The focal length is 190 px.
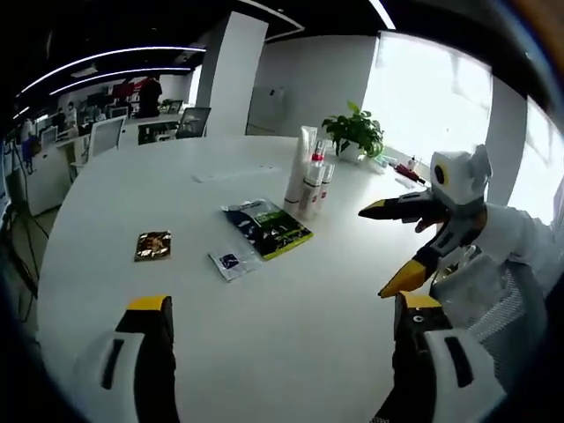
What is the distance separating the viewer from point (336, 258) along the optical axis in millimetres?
312

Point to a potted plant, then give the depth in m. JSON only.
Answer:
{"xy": [354, 134], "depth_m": 0.937}

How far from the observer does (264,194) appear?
0.464 metres

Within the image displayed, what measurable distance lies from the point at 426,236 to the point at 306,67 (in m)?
3.221

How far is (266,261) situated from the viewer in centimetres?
27.7

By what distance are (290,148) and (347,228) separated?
733 mm

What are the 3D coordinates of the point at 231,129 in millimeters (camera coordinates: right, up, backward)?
(-885, 1339, -2749)

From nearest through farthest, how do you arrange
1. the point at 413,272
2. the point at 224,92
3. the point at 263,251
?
the point at 413,272
the point at 263,251
the point at 224,92

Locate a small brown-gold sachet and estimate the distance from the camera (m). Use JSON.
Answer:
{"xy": [152, 245], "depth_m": 0.241}

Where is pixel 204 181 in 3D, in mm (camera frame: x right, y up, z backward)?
(-218, 83, -466)

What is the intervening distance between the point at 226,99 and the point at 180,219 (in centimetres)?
280.1

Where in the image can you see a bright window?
(423, 97)

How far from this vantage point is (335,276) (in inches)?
10.81

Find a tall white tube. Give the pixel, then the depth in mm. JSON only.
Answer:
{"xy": [300, 167], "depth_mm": 349}

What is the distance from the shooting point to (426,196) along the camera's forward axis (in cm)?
20.8

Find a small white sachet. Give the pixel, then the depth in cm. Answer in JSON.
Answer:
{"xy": [232, 261], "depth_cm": 26.3}

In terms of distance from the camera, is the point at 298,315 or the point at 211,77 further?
the point at 211,77

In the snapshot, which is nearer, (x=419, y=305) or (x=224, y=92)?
(x=419, y=305)

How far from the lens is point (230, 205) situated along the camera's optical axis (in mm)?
383

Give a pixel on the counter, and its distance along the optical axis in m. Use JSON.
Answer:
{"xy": [263, 352], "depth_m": 0.157}

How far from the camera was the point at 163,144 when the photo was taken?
741mm

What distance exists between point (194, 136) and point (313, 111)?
6.078 ft

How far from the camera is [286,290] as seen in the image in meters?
0.238
